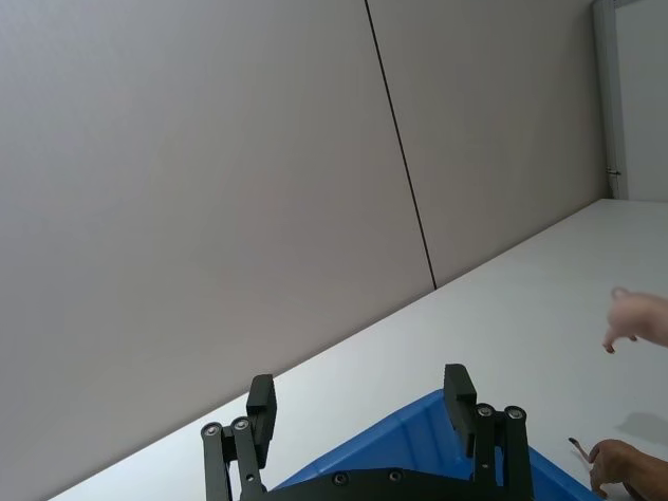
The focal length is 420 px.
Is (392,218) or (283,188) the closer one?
(283,188)

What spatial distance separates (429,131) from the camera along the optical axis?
1.971 feet

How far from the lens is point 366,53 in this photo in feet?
1.776

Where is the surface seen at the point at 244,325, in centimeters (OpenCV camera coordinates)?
(-11.1, 9.3, 52.2)

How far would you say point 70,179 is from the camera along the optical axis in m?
0.418

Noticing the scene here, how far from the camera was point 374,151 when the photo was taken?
568 millimetres

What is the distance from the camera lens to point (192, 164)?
46.9 cm

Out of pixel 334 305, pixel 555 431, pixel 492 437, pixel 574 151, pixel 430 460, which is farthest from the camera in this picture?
pixel 574 151

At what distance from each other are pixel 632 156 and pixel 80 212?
0.841m

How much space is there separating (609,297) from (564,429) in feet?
0.756

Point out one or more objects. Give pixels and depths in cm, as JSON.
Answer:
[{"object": "paler panel", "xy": [647, 91], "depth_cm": 65.7}]

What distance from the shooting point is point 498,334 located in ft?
1.649

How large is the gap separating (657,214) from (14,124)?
0.878 metres

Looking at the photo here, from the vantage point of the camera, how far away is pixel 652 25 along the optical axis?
24.44 inches

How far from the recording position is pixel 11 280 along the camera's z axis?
404mm

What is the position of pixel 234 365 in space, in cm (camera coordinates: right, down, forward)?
(-12.5, 14.3, 52.3)

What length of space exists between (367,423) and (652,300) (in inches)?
10.75

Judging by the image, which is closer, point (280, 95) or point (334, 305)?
point (280, 95)
